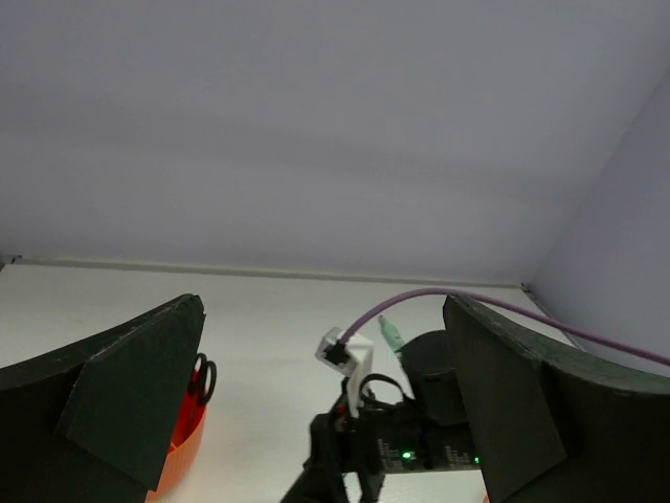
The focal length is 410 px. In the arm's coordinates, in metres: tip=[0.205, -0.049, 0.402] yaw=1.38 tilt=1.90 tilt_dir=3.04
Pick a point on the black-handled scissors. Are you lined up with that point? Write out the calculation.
Black-handled scissors: pixel (199, 387)
Going straight down, the gripper lands: below the picture
Error right in the picture ≈ -0.072 m
Error up in the picture ≈ 0.192 m
Picture right, in the arm's axes = (cos(yaw), sin(yaw)) = (cos(1.38), sin(1.38)) = (0.190, 0.982)
Picture up, in the arm's axes = (-sin(yaw), cos(yaw)) = (-0.982, 0.190)
Move = error right × picture right + error up × picture up = -0.072 × (0.190, 0.982) + 0.192 × (-0.982, 0.190) = (-0.202, -0.034) m
New position = tip + move = (0.205, -0.049) + (-0.202, -0.034) = (0.003, -0.083) m
Length of the move = √((-0.202)² + (-0.034)²) = 0.205 m
Lined up (within 0.02 m)? 0.205 ≥ 0.02, so no
